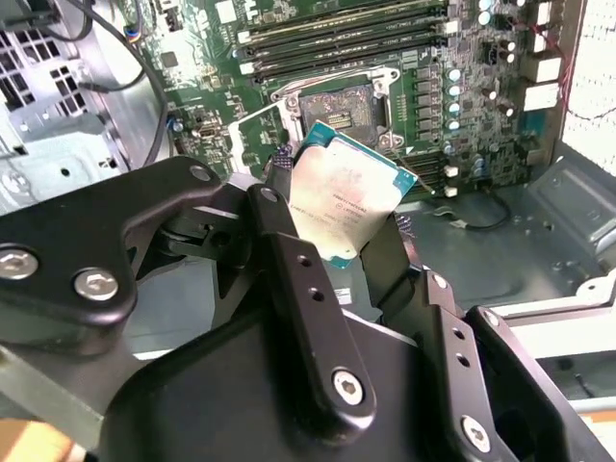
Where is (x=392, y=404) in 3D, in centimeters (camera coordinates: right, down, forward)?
(1.6, 3.3, 7.2)

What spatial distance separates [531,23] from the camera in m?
0.27

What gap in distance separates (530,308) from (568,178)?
0.10 m

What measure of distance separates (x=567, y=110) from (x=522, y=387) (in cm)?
25.9

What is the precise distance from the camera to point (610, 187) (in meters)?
0.24

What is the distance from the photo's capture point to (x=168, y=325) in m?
0.28

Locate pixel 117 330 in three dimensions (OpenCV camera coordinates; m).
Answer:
(-0.031, 0.017, 0.062)

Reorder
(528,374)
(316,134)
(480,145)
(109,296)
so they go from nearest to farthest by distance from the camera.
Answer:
(109,296) < (528,374) < (316,134) < (480,145)

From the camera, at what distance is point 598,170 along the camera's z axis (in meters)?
0.25

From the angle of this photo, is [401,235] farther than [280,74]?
No

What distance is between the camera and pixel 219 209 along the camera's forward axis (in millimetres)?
102

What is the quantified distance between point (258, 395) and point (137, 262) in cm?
4.5

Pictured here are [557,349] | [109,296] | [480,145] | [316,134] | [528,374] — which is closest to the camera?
[109,296]

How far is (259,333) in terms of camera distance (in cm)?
7.2

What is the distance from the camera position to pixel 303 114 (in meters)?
0.31

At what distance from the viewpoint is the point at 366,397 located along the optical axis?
62mm

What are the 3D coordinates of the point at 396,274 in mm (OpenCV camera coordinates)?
(31, 16, 130)

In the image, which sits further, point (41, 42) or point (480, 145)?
point (480, 145)

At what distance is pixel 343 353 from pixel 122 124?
337 millimetres

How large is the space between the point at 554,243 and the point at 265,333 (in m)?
0.27

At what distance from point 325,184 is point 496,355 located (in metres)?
0.08

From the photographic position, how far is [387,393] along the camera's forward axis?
2.89 inches

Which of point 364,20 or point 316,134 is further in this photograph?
point 364,20
